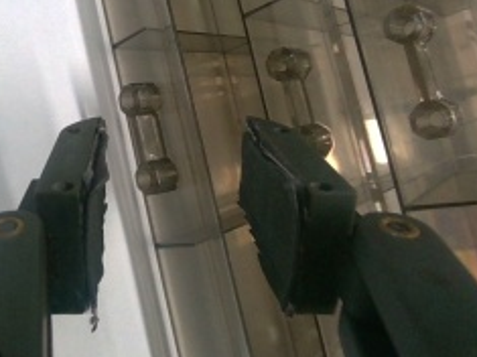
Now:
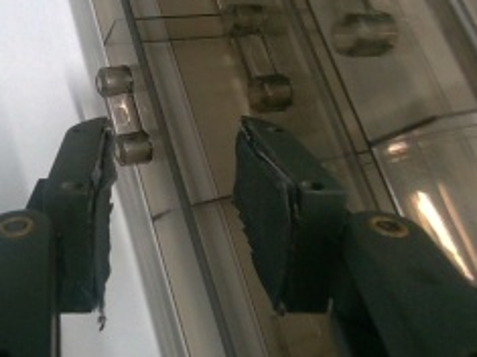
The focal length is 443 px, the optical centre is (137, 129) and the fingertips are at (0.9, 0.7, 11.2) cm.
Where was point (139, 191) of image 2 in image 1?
[140, 215]
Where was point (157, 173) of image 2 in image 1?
[180, 200]
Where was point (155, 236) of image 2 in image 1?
[156, 261]
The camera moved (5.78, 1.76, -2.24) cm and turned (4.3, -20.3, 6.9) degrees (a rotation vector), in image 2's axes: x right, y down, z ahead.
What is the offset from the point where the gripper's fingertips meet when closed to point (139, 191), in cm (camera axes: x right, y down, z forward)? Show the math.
In image 1: (140, 215)
Lens distortion: small
With the camera's turn undone = (140, 215) rotated by (-4.3, 20.3, -6.9) degrees = (320, 247)
Shift in x = 320 − 139 = 181 px
Pixels from centre = 320 − 137 = 183 px
Depth = (focal length × move right − pixels from centre × move ahead) ÷ shift = (443 × 5.78 − 183 × (-2.24)) ÷ 181 = (2560.54 − (-409.92)) ÷ 181 = 2970.46 ÷ 181 = 16.4 cm
Right of the camera = (x − centre x) × depth ÷ focal length = (139 − 137) × 16.4 ÷ 443 = 0.1 cm
Down from the camera = (y − centre y) × depth ÷ focal length = (191 − 129) × 16.4 ÷ 443 = 2.3 cm
From the fingertips = (right, down, depth) − fingertips = (0.1, 2.3, 16.4) − (0.9, 0.7, 11.2) = (-0.8, 1.6, 5.2) cm
Between the fingers? no
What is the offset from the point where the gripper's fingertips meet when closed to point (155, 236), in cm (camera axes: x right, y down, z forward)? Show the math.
In image 1: (156, 261)
Lens distortion: small
With the camera's turn undone = (156, 261) rotated by (-4.3, 20.3, -6.9) degrees = (346, 299)
Shift in x = 346 − 155 = 191 px
Pixels from centre = 346 − 137 = 209 px
Depth = (focal length × move right − pixels from centre × move ahead) ÷ shift = (443 × 5.78 − 209 × (-2.24)) ÷ 191 = (2560.54 − (-468.16)) ÷ 191 = 3028.7 ÷ 191 = 15.9 cm
Right of the camera = (x − centre x) × depth ÷ focal length = (155 − 137) × 15.9 ÷ 443 = 0.6 cm
Down from the camera = (y − centre y) × depth ÷ focal length = (236 − 129) × 15.9 ÷ 443 = 3.8 cm
From the fingertips = (right, down, depth) − fingertips = (0.6, 3.8, 15.9) − (0.9, 0.7, 11.2) = (-0.3, 3.1, 4.7) cm
Between the fingers? no
